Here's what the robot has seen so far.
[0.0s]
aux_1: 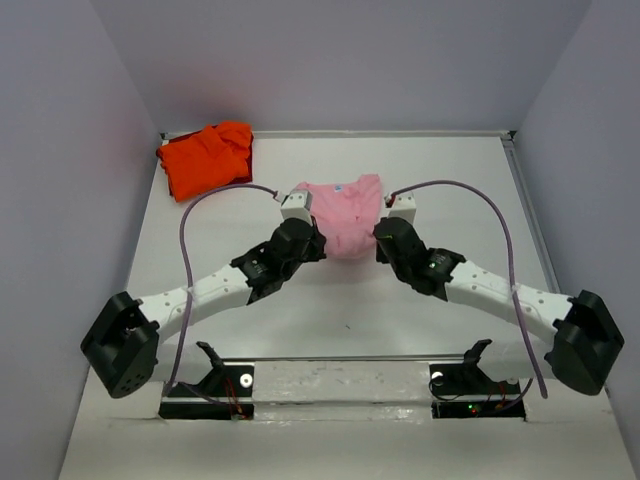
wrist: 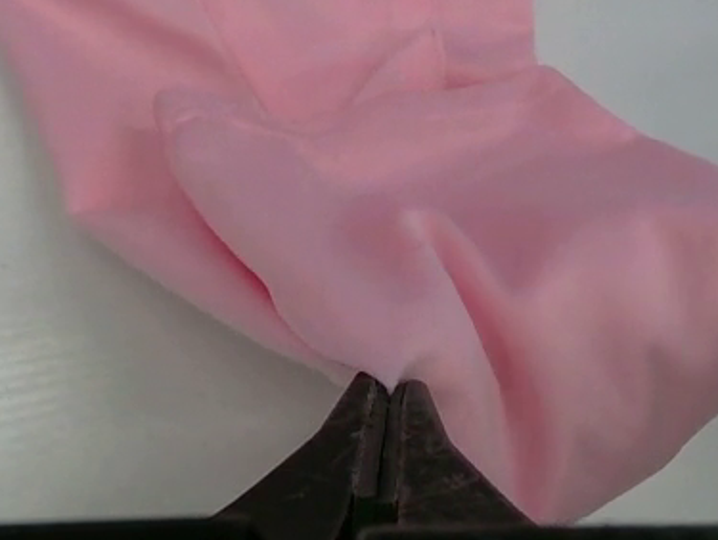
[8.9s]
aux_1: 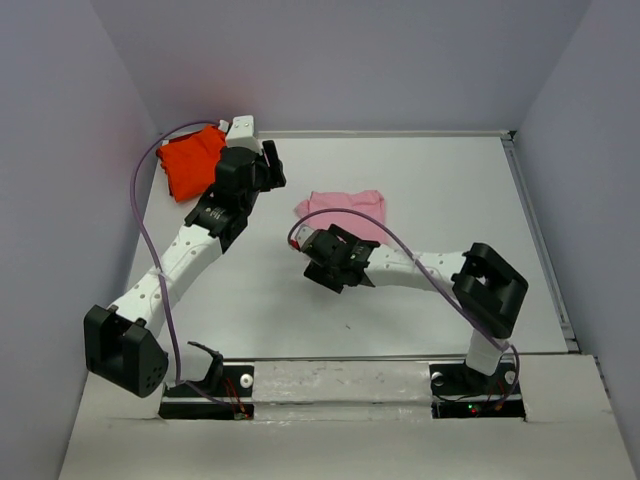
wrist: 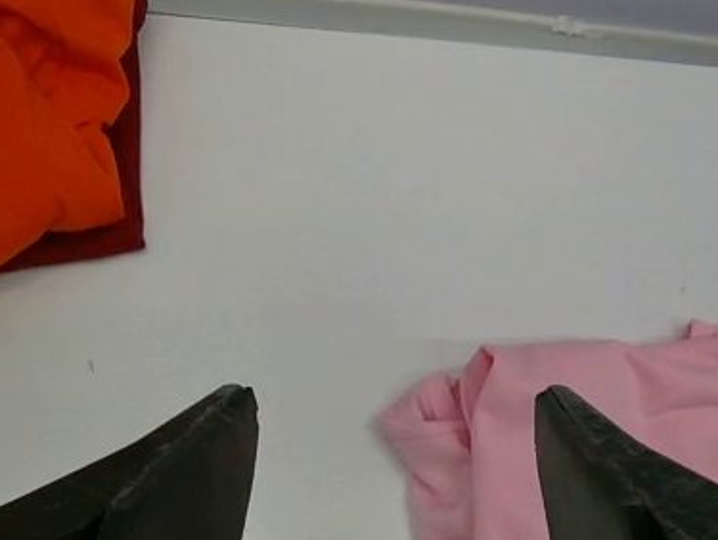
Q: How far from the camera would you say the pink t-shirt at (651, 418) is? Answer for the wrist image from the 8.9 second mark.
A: 417mm
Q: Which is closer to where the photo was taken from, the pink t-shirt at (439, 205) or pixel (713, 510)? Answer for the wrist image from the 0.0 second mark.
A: the pink t-shirt at (439, 205)
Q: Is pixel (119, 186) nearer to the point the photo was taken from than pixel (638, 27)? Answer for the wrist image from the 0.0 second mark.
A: yep
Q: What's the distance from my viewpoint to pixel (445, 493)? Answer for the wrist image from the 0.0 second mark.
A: 87mm
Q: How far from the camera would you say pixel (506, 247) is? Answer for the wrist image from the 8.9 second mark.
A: 474mm
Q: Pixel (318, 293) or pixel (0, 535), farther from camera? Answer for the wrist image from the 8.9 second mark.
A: pixel (318, 293)
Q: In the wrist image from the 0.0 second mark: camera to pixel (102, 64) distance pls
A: 278mm
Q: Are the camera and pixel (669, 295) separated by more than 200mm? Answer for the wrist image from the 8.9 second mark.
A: yep
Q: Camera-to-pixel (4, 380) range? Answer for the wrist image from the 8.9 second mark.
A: 400mm
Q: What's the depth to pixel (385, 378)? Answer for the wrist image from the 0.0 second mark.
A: 148mm
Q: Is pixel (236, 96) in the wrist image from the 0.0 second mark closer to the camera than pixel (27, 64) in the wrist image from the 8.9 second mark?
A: yep
